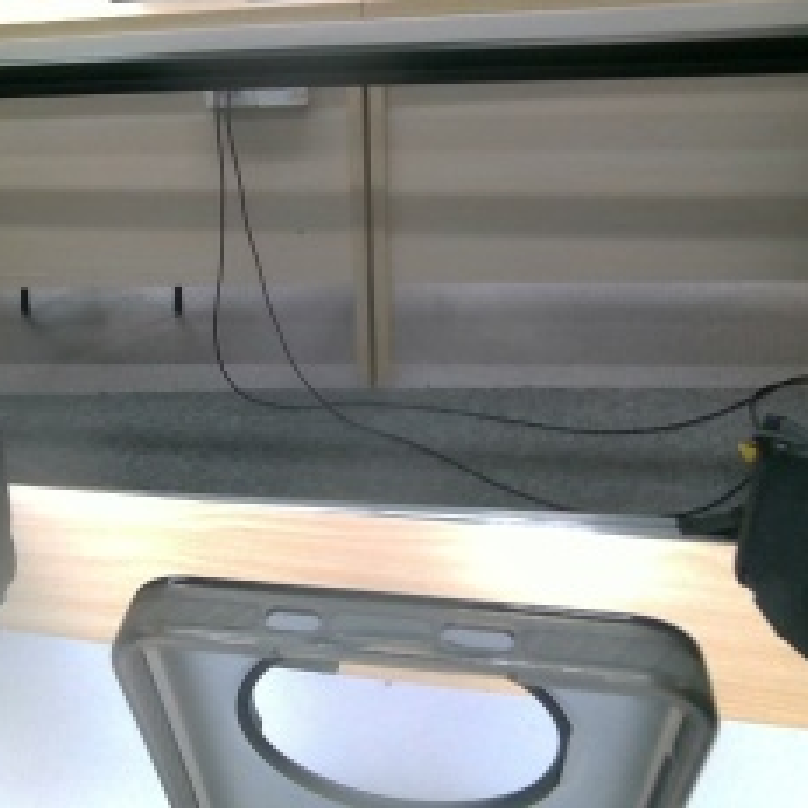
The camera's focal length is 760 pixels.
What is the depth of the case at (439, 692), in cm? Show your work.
Real size ≈ 7.7 cm
Endpoints: (127, 692), (708, 692)
Size in pixels = 708 - 127 = 581 px
Distance from the camera = focal length · real size / size in pixels = 760 · 7.7 / 581 = 10.1 cm
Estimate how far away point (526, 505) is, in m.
1.331
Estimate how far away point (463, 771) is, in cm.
24.7
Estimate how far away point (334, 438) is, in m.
1.516
